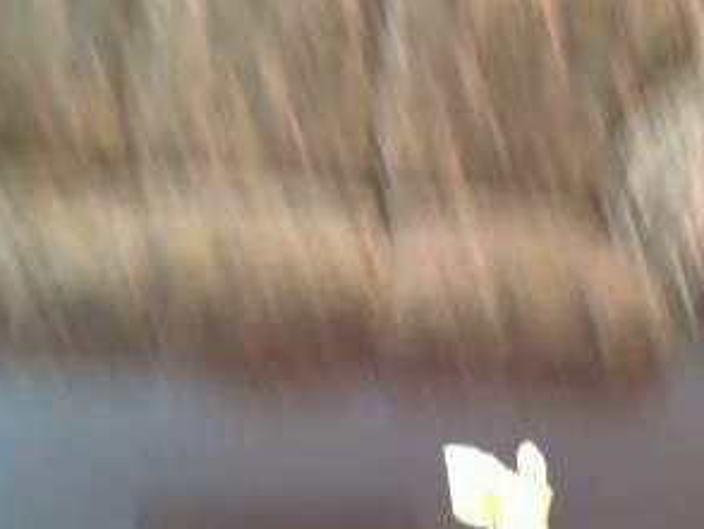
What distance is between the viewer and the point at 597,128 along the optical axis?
1091 millimetres

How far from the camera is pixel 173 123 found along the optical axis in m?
1.060

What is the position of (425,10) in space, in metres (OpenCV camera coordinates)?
(0.103, -0.260, 1.078)

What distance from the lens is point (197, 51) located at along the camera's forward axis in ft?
3.488

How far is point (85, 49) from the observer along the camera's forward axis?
3.469ft

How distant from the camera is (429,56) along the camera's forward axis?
107.2 cm

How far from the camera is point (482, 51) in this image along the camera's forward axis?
3.549 ft

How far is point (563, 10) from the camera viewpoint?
3.556 feet

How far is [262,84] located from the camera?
3.468ft

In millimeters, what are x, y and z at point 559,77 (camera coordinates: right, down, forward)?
(296, -200, 1088)

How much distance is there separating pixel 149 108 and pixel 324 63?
226mm

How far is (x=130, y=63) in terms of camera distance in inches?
41.86

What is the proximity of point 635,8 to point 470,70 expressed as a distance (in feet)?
0.842

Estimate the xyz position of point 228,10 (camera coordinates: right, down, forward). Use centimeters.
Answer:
(-15.4, -24.6, 106.4)
